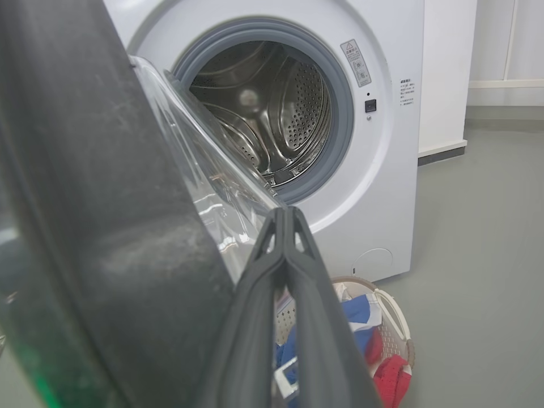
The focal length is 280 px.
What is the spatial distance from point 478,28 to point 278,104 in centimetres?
148.7

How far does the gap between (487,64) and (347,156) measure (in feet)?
5.516

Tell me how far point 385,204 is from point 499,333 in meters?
0.374

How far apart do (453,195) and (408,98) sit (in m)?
0.702

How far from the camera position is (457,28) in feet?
3.230

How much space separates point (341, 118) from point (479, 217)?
0.702 metres

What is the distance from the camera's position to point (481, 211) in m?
0.892

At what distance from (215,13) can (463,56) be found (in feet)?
3.695

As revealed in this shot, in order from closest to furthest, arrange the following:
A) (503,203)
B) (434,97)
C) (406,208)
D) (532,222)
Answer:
(406,208) < (532,222) < (503,203) < (434,97)

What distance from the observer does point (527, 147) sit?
3.921ft

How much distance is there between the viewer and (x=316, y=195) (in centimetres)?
58.4

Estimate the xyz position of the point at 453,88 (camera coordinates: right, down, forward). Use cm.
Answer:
(77.5, -49.9, 110.0)

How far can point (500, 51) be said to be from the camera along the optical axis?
144.2 centimetres

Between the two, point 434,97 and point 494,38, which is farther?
point 494,38

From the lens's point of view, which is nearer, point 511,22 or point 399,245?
point 399,245

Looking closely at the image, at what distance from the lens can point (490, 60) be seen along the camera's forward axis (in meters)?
1.494

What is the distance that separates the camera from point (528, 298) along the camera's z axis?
23.48 inches

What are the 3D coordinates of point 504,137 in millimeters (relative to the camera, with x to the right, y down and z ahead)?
(1226, -353, 1331)

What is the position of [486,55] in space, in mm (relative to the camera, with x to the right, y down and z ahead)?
(1283, -896, 1492)

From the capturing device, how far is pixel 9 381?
2.425 feet

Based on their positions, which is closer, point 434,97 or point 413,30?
point 413,30

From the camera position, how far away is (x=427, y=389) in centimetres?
50.8

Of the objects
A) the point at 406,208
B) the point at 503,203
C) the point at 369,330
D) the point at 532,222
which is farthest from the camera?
the point at 503,203
